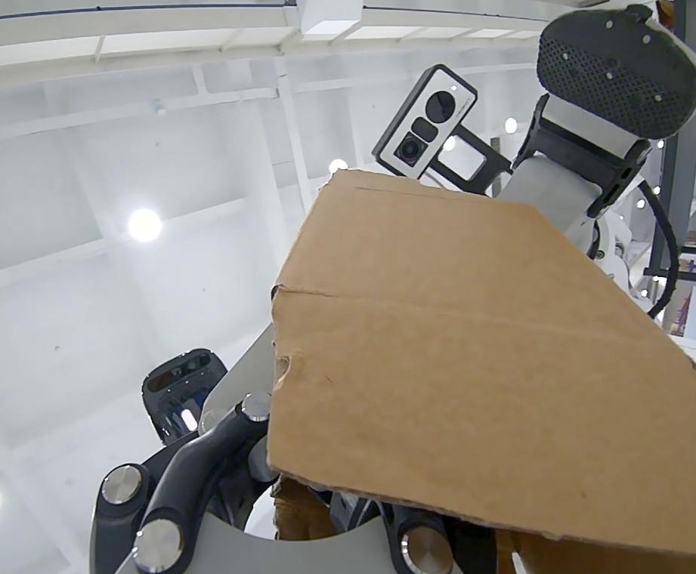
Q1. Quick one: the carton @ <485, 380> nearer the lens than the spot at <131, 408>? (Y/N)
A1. Y

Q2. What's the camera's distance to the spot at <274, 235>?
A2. around 3.90 m

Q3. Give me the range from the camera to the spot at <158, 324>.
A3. around 3.61 m

